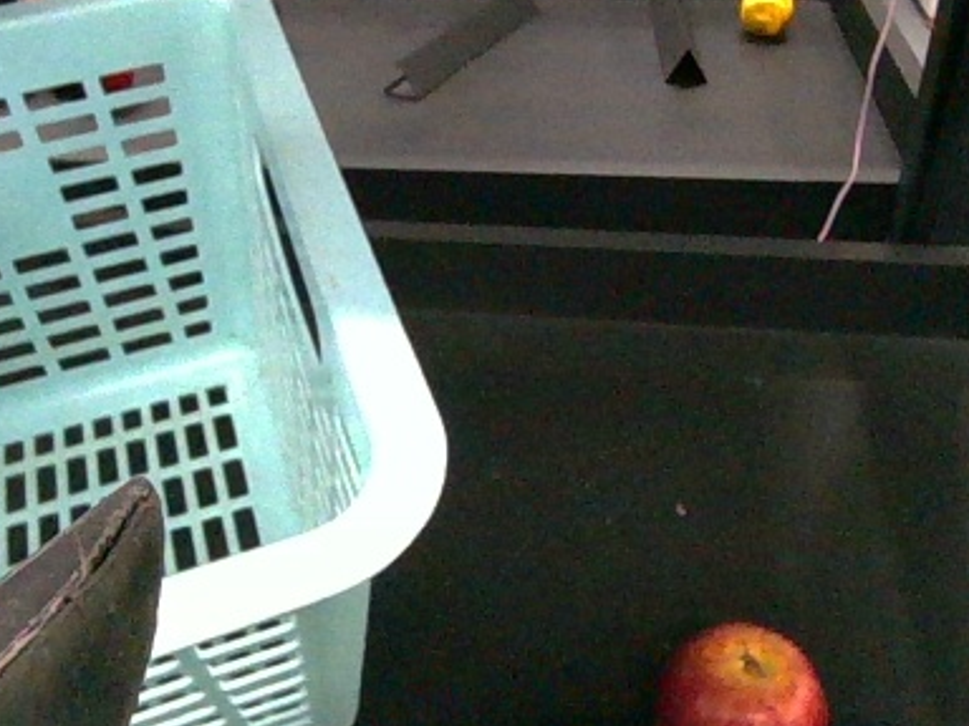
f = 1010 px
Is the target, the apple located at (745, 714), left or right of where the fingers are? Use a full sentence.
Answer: The lateral correction needed for the apple located at (745, 714) is to the right.
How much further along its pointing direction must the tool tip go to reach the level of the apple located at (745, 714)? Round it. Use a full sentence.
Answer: Looking down the gripper's axis, the fingertips are behind the apple located at (745, 714) by 9 in.
